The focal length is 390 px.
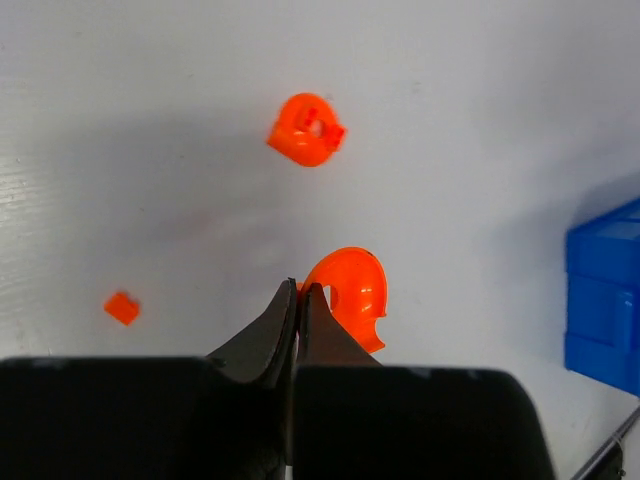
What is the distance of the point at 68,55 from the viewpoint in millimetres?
186

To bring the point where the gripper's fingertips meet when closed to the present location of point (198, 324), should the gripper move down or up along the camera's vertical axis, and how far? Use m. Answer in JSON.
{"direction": "down", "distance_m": 0.032}

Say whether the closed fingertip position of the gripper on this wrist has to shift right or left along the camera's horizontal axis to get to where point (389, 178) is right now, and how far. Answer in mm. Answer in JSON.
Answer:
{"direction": "right", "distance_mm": 61}

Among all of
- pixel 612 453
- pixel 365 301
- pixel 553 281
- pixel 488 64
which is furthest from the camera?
pixel 612 453

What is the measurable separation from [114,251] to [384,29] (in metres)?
0.23

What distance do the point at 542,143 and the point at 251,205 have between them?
0.33 m

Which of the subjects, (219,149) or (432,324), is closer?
(219,149)

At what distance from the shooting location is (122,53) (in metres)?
0.20

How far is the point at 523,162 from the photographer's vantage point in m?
0.39

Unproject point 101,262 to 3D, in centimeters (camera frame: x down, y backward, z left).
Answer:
(1.1, -20.5, 11.4)

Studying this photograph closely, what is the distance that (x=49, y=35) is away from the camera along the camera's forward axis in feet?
0.59

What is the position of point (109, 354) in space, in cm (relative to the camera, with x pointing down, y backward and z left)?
(6.2, -21.3, 11.5)

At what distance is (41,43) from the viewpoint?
0.18 metres

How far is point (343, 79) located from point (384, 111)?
0.137 ft

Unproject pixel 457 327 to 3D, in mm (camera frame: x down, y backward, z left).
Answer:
(81, -372, -132)

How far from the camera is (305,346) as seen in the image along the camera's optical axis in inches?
3.40

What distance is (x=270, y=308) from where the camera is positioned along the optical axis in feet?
0.37

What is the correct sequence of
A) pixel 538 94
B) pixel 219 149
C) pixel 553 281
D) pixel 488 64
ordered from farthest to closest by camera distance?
pixel 553 281
pixel 538 94
pixel 488 64
pixel 219 149

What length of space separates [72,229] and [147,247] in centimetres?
3.7

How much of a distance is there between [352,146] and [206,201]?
0.370ft

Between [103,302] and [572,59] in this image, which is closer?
[103,302]

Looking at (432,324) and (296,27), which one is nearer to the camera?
(296,27)

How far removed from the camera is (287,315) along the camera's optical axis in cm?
10.7

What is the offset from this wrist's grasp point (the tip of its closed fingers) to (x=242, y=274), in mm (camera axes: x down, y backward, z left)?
(3, -99, 42)

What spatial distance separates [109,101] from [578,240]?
48.2cm

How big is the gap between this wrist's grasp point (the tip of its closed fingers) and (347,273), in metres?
0.02

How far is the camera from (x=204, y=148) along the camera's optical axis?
225 millimetres
